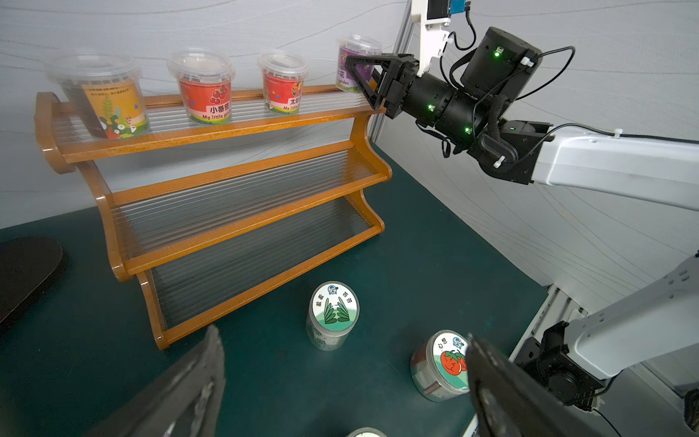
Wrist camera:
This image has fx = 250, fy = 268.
how far is the tomato jar @ <438, 361> in front of gripper along the direction its pointing
[a] 17.9 cm
[b] 10.2 cm
[c] 5.8 cm
[a]
Say the move that gets the fingers lined up with the tomato jar @ <438, 361>.
[a] left by 14.4 cm, down by 28.0 cm
[b] right by 14.4 cm, down by 28.0 cm
[c] left by 14.4 cm, up by 28.0 cm
[d] right by 14.4 cm, up by 28.0 cm
[b]
